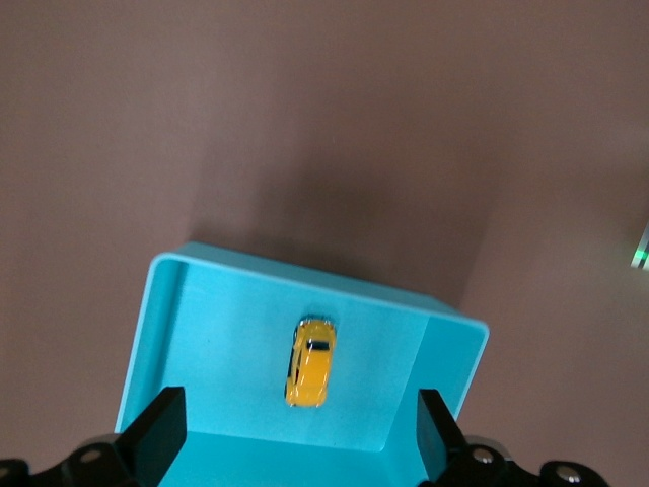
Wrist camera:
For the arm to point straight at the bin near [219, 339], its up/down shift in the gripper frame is 6.4 centimeters down.
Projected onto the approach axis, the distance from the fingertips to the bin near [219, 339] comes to 27.0 centimeters.
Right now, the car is 26.9 centimeters from the gripper tips.
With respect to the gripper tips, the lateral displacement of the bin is 11.1 centimeters to the left.
